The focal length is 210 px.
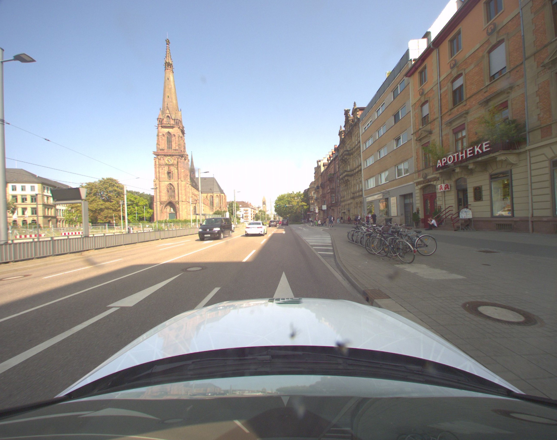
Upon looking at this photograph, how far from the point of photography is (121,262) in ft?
27.9

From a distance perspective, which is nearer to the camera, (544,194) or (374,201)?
(544,194)

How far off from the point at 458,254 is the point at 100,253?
56.1 feet

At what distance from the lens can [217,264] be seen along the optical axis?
7.13m

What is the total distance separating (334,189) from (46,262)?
4941 cm

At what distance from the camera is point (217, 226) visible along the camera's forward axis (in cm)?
1773

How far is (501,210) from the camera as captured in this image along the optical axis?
13.0 metres

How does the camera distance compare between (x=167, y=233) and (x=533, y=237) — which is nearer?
(x=533, y=237)

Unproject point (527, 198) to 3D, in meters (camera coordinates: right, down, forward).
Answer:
(13.25, -1.10, 11.28)

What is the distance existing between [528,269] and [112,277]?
10826 millimetres

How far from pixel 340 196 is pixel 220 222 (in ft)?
114

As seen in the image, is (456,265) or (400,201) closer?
(456,265)

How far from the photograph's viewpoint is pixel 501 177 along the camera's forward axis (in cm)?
1249

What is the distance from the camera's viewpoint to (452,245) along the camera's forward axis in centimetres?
949

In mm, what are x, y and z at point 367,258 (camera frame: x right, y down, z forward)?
(2830, 1322, 6950)

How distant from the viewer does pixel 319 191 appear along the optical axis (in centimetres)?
7388

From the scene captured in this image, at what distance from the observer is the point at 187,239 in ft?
65.3

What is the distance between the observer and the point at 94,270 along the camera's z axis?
7261 mm

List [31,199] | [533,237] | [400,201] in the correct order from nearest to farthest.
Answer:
[533,237] < [400,201] < [31,199]

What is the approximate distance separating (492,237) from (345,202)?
3257 centimetres

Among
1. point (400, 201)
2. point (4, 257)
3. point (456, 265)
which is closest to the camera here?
point (456, 265)

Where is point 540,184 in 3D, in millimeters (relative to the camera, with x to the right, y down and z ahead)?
(13070, -1708, 10535)

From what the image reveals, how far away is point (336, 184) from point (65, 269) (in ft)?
160
